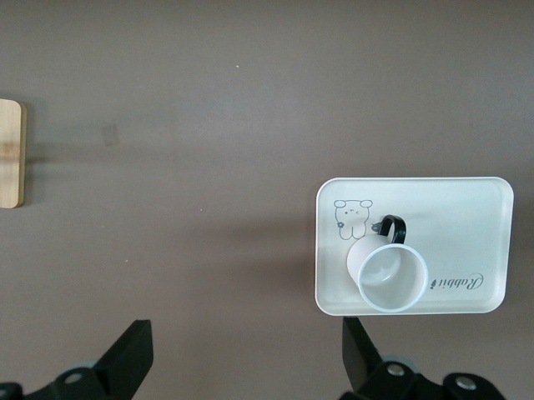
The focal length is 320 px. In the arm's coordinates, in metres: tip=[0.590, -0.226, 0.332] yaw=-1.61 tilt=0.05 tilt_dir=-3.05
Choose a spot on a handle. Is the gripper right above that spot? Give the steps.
Handle: at (399, 233)
Where the gripper would land: (261, 213)
Error right in the picture ≈ 0.186 m
Error up in the picture ≈ -0.019 m
Picture right, in the arm's axes = (cos(yaw), sin(yaw)) = (cos(-1.61), sin(-1.61)) = (-0.039, -0.999)
Picture up, in the arm's axes = (-sin(yaw), cos(yaw)) = (0.999, -0.039)
Move = error right * picture right + error up * picture up = 0.186 * (-0.039, -0.999) + (-0.019) * (0.999, -0.039) = (-0.026, -0.185) m
Target = tip + move = (0.590, -0.226) + (-0.026, -0.185) = (0.564, -0.411) m
Distance to move = sqrt((-0.026)^2 + (-0.185)^2) = 0.187 m
Lined up (within 0.02 m)? 0.187 >= 0.02, so no
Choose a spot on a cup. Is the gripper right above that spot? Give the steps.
Cup: at (388, 271)
Where the gripper would land: (261, 213)
Error right in the picture ≈ 0.200 m
Error up in the picture ≈ -0.097 m
Picture right, in the arm's axes = (cos(yaw), sin(yaw)) = (cos(-1.61), sin(-1.61)) = (-0.039, -0.999)
Picture up, in the arm's axes = (-sin(yaw), cos(yaw)) = (0.999, -0.039)
Move = error right * picture right + error up * picture up = 0.200 * (-0.039, -0.999) + (-0.097) * (0.999, -0.039) = (-0.105, -0.196) m
Target = tip + move = (0.590, -0.226) + (-0.105, -0.196) = (0.485, -0.422) m
Distance to move = sqrt((-0.105)^2 + (-0.196)^2) = 0.222 m
Lined up (within 0.02 m)? 0.222 >= 0.02, so no
